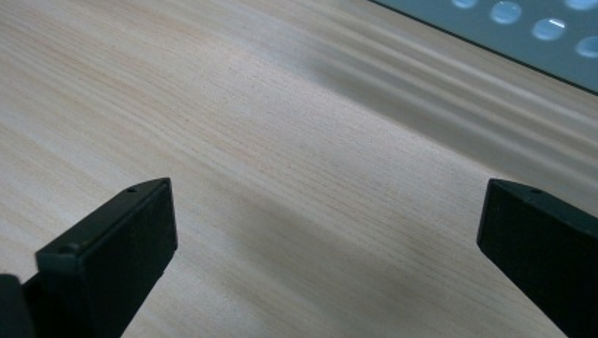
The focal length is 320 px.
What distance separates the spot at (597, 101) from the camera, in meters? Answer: approx. 0.124 m
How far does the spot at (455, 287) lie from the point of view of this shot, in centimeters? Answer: approx. 11.3 cm
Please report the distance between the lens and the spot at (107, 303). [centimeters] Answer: approx. 6.1 cm
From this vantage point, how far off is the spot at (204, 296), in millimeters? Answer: approx. 120 mm
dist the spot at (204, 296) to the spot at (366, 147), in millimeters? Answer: approx. 85 mm
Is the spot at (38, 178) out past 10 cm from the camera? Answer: yes
